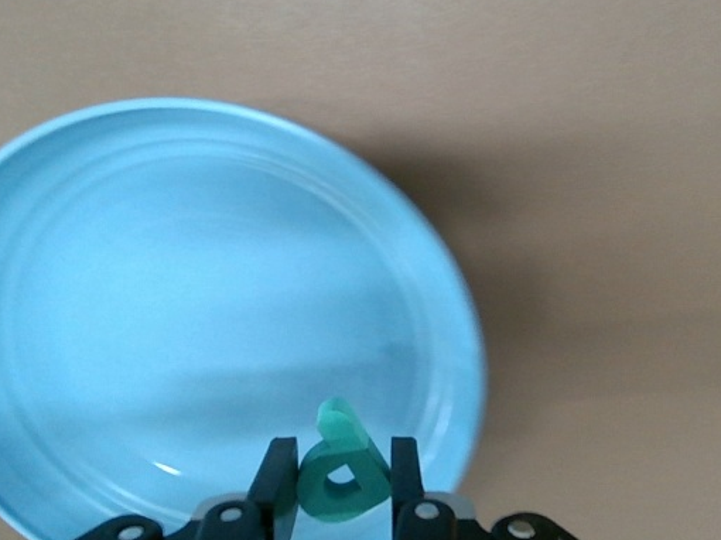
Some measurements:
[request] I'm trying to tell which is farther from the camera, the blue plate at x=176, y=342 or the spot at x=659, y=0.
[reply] The blue plate at x=176, y=342
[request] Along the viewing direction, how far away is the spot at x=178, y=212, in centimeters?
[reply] 19.5 centimeters
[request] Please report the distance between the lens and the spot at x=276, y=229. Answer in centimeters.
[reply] 19.5 centimeters
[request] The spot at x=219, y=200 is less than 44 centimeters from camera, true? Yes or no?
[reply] Yes
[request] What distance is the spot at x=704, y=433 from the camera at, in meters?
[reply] 0.219 meters
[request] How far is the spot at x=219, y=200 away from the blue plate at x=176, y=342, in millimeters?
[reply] 59 millimeters
